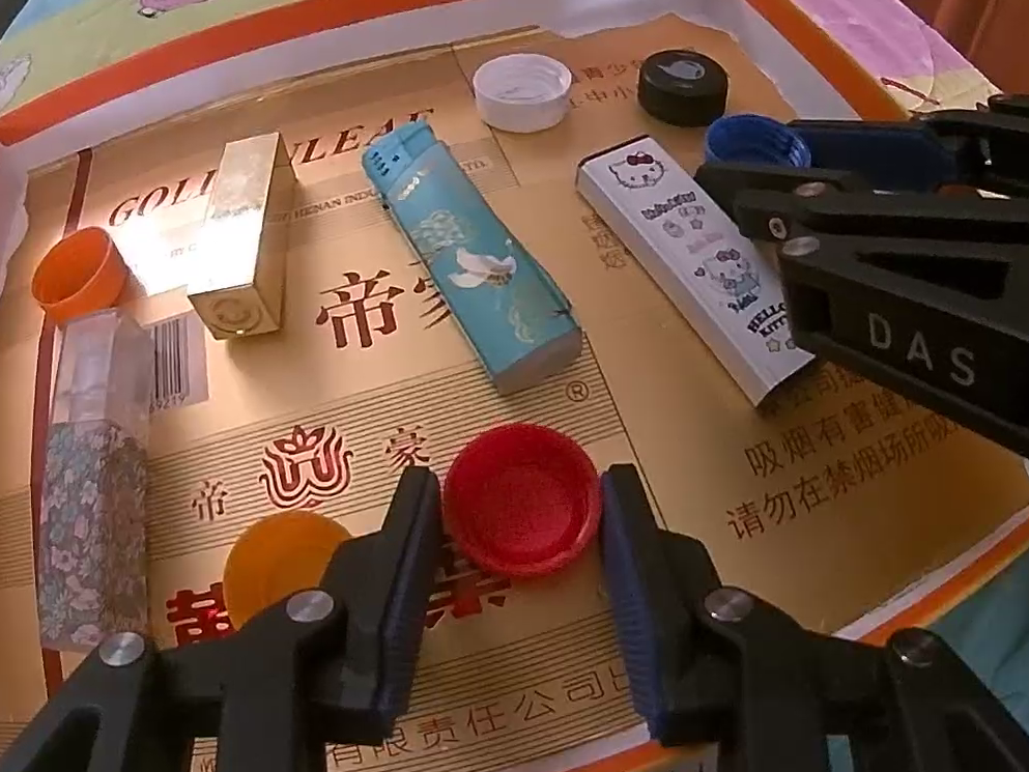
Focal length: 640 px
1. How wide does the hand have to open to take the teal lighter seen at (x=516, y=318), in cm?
2.1 cm
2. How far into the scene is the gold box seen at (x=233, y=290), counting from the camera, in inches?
5.3 in
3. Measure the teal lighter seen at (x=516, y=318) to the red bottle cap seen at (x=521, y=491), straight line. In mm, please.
38 mm
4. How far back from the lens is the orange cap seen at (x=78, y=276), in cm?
15.6 cm
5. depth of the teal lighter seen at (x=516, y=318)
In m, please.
0.138 m
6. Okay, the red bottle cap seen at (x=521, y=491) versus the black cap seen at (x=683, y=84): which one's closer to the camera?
The red bottle cap
